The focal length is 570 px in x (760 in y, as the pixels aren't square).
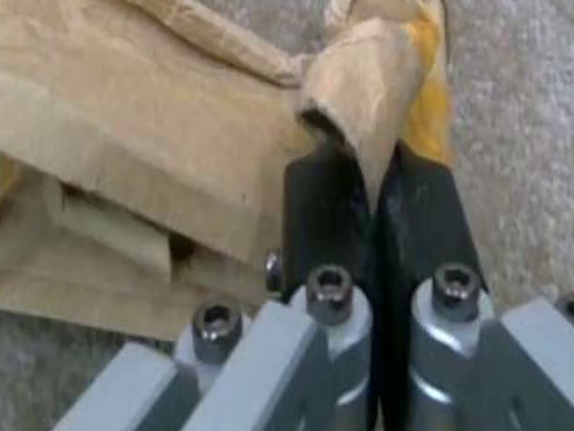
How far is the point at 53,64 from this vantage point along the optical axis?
115 mm

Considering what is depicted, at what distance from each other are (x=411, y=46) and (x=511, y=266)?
0.176 feet

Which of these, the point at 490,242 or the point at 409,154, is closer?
the point at 409,154

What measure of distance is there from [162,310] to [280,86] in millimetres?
52

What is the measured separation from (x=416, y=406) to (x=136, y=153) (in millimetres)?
65

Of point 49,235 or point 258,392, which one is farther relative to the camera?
point 49,235

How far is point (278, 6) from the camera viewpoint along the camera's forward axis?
0.181m

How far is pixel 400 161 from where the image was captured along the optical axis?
0.117 meters

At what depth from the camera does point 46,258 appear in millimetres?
137

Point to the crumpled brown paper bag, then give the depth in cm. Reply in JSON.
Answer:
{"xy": [42, 77], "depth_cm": 11.0}

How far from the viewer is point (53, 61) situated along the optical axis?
0.378ft

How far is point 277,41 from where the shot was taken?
174 mm

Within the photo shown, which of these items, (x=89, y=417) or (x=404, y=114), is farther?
(x=404, y=114)

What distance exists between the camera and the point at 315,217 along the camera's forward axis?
0.348 ft

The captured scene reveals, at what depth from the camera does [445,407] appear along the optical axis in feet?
0.295

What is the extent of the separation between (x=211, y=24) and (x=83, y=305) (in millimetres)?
60

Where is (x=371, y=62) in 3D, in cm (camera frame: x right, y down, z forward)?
(1.7, -2.3, 10.9)

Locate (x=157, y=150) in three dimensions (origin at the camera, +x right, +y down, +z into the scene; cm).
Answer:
(-2.7, -1.0, 11.7)
